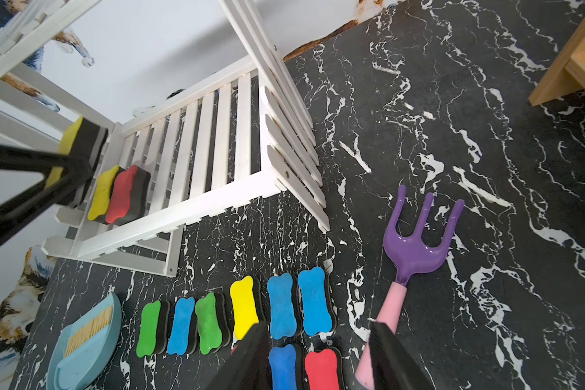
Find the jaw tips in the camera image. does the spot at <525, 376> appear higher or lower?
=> Lower.
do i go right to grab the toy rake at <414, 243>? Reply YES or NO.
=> YES.
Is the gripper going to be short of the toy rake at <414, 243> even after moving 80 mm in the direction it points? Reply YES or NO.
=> YES.
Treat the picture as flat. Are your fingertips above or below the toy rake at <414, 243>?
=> Below.
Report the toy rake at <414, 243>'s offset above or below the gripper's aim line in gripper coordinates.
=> Down 75 mm.
